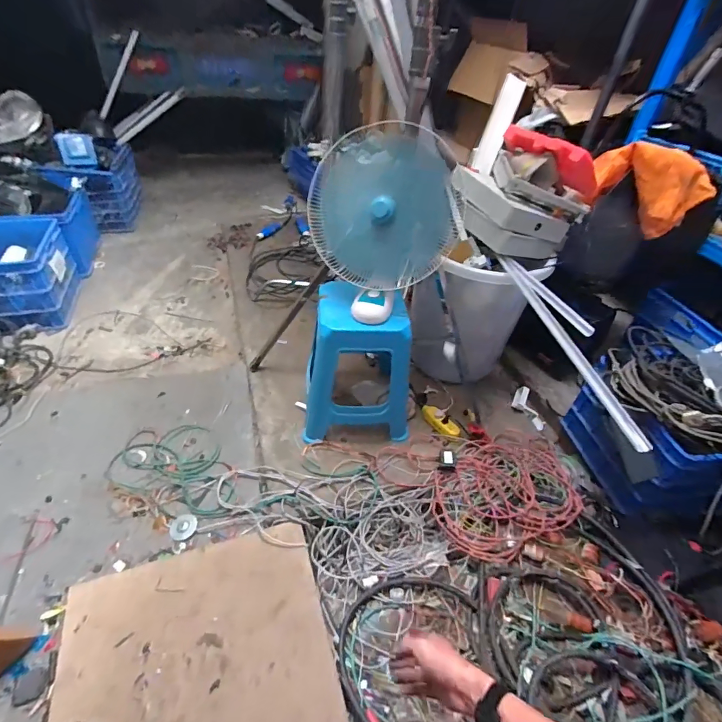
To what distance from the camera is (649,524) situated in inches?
48.31

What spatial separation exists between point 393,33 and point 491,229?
2.089 feet

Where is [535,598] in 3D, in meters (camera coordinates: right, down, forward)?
(0.494, 0.672, 1.149)

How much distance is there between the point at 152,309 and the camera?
205.5 cm

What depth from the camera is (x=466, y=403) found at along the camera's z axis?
1.528 m

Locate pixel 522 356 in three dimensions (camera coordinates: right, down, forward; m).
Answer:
(0.767, -0.019, 1.926)

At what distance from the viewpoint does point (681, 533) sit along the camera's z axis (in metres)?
1.190

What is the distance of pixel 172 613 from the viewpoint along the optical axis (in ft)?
3.386

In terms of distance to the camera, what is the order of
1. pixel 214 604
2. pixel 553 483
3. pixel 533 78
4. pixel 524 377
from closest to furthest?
pixel 214 604, pixel 553 483, pixel 524 377, pixel 533 78

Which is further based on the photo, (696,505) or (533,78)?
(533,78)

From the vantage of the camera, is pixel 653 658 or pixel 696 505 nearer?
pixel 653 658

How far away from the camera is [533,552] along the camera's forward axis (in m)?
1.230

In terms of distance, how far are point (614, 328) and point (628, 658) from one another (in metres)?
1.464

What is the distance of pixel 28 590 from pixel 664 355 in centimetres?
206.6

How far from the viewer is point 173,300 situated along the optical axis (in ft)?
7.061

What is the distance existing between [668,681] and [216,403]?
156.8 cm

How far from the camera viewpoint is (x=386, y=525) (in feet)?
4.211

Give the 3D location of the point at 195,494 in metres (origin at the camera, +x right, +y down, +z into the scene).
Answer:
(-0.523, 0.422, 1.289)

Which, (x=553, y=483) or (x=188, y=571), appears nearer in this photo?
(x=188, y=571)

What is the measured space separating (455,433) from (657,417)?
0.594 meters

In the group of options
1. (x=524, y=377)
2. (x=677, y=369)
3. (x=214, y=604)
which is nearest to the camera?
(x=214, y=604)

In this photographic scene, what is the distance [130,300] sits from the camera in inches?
81.64

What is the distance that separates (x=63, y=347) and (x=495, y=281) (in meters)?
1.822
